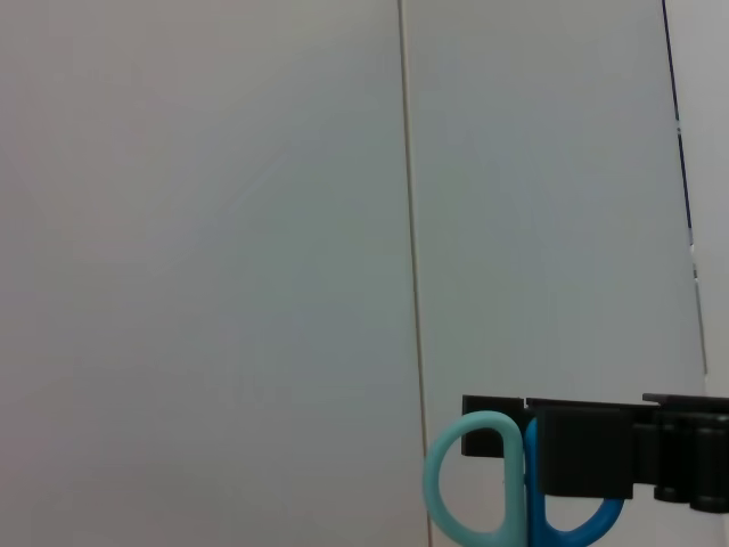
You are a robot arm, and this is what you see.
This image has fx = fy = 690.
Range to the surface at (x=29, y=434)? 31.9 cm
Work out which of the surface at (x=271, y=157) and the surface at (x=119, y=409) is closer to the camera. the surface at (x=119, y=409)
Can you tell how far the surface at (x=514, y=381) is from the camera? 53.1 cm
At what distance from the camera does the surface at (x=73, y=474) appear? 32.8 cm
Which is closer to the camera if you compare the surface at (x=395, y=406) and the surface at (x=547, y=115)? the surface at (x=395, y=406)
